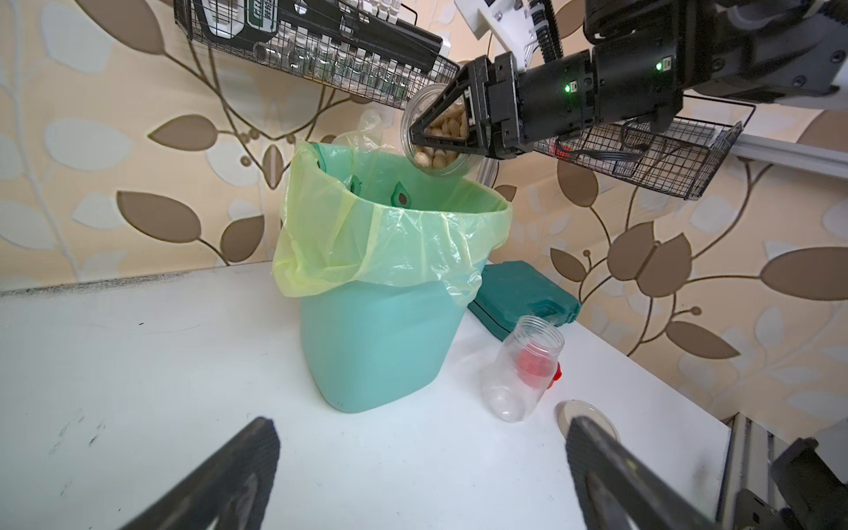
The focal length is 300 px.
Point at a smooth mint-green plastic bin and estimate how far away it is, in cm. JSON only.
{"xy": [381, 263], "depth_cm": 24.1}
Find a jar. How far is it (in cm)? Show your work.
Location: (519, 374)
Edges: (494, 413), (550, 324)
Span in the image = sqrt((550 - 494)^2 + (413 - 324)^2) = 105 px
Real span: about 14.1 cm
Distance from the camera = focal length * real span / span in the image = 300 * 14.1 / 105 = 40.3 cm
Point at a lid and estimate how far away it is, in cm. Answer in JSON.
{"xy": [516, 291], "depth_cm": 62.9}
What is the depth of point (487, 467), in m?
0.352
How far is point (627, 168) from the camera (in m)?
0.569
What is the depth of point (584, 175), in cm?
72.6
